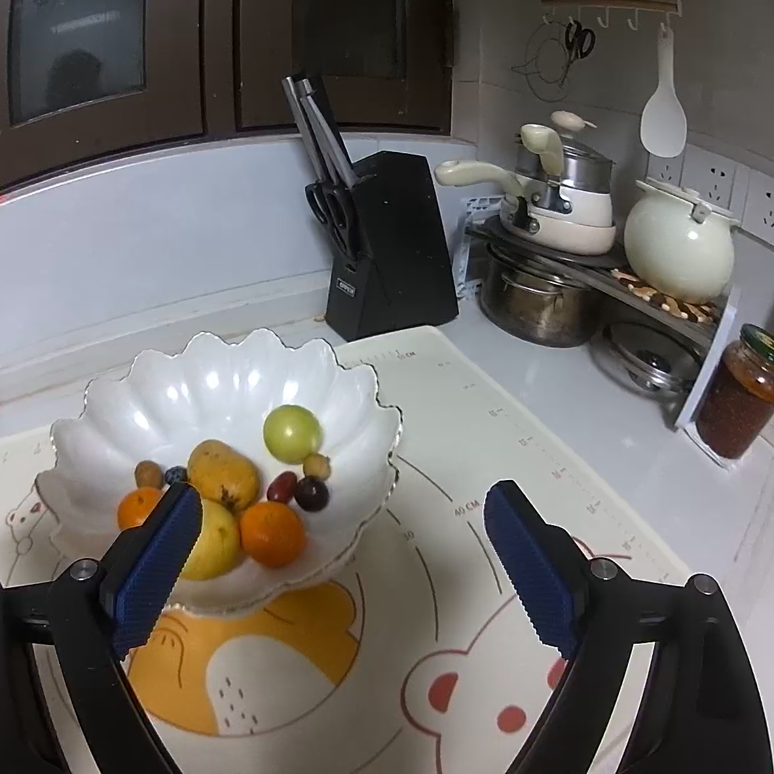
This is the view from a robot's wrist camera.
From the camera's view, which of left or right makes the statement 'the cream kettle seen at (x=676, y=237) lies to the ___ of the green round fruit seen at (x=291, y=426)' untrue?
left
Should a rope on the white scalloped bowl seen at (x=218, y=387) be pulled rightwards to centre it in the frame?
yes
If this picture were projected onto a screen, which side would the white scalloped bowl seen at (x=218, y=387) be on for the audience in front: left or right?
left
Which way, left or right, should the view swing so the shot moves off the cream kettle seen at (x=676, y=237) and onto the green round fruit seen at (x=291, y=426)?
left
